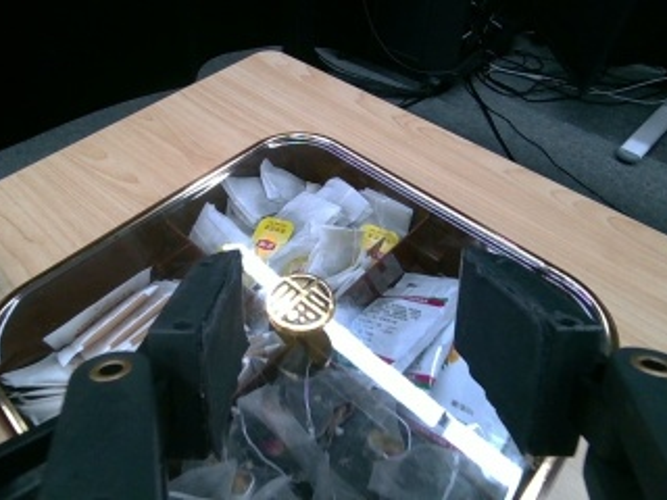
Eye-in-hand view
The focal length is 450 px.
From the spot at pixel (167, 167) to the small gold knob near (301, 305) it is 24.4 cm.
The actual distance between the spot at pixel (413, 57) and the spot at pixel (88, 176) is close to 137.3 cm.
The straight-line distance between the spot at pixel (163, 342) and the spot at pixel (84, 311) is 20.9 cm.
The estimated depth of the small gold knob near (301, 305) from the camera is 21.6 cm.
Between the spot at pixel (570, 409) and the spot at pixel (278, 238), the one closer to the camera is the spot at pixel (570, 409).
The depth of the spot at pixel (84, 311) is 24.3 cm.
